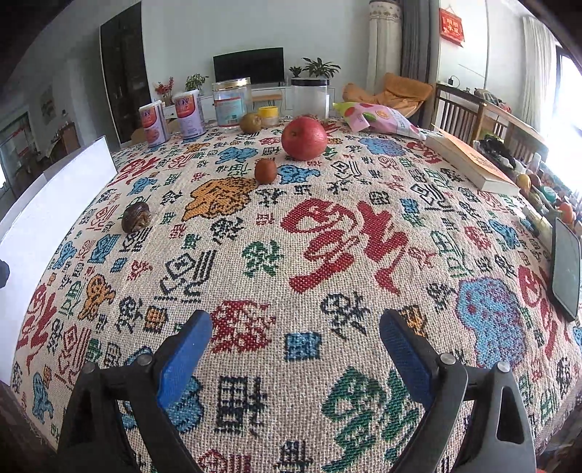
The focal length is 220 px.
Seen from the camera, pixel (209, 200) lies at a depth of 25 centimeters.
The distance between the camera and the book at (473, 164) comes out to 29 centimeters.
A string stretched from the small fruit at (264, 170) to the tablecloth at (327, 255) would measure 14 centimeters.
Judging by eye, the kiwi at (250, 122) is 41 centimeters from the camera.
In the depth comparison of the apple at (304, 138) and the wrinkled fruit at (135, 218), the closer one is the wrinkled fruit.
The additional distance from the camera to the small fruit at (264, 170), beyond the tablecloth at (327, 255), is 7 centimeters.
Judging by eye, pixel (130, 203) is 27 centimeters from the camera.
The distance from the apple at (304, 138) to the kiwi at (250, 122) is 20 centimeters.
